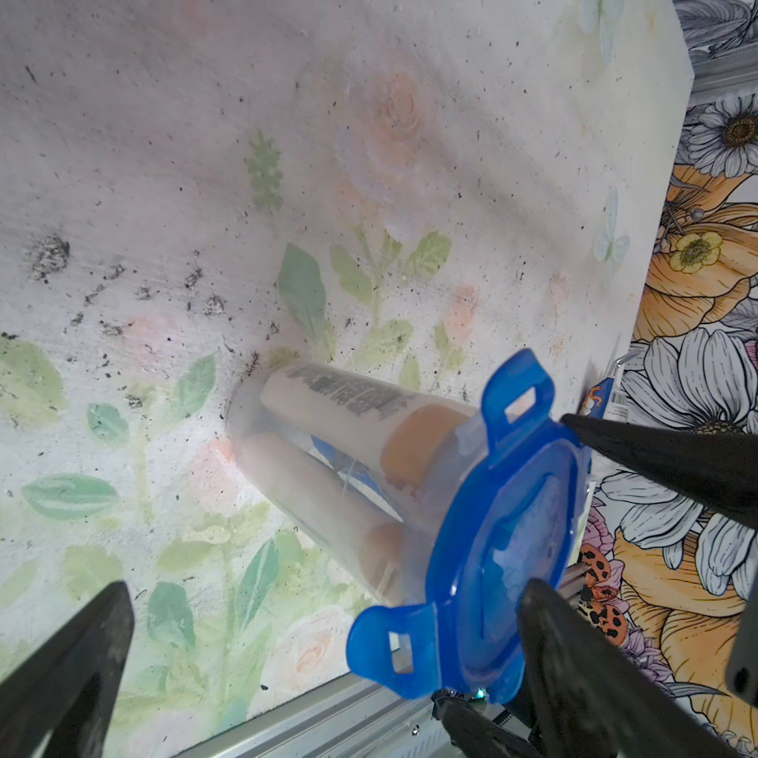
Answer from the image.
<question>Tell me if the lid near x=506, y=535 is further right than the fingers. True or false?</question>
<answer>True.</answer>
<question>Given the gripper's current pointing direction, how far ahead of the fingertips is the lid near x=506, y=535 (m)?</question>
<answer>0.035 metres.</answer>
